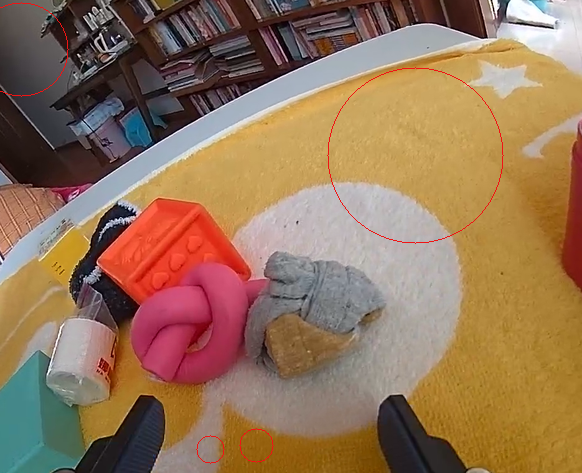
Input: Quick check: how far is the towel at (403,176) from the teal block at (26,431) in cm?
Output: 25.3 centimeters.
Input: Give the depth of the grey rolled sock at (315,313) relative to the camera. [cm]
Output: 13.2 centimeters.
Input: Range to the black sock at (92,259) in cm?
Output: 20.9 centimeters.
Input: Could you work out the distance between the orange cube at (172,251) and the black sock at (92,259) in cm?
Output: 7.2 centimeters.
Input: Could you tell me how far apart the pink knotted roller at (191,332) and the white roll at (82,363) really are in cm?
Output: 7.1 centimeters.
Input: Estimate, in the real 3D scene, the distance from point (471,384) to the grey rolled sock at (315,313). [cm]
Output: 6.2 centimeters.
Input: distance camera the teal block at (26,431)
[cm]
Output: 14.5 centimeters.
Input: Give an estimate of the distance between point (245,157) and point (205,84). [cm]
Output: 189.9 centimeters.
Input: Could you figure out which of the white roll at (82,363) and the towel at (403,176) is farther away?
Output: The towel.
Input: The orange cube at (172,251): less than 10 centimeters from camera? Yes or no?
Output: No.
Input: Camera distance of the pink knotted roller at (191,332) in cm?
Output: 15.9 centimeters.
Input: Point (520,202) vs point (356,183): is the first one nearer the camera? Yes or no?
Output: Yes.
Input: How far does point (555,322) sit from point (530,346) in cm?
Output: 1.5 centimeters.
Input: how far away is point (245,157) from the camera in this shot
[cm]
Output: 32.0 centimeters.
